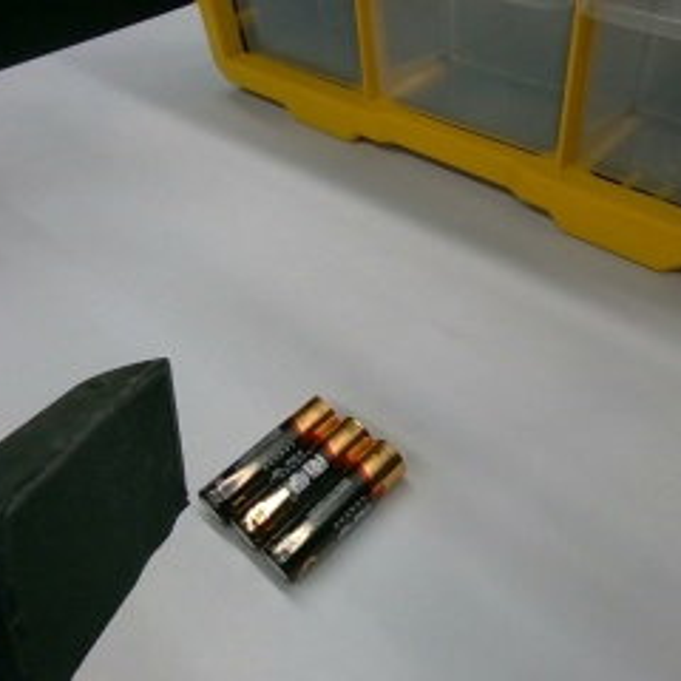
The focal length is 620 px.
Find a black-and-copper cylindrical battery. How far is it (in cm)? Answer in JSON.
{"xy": [307, 537], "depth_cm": 17.7}
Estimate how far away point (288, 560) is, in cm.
17.3
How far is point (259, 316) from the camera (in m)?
0.26
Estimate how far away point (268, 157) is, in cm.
34.8
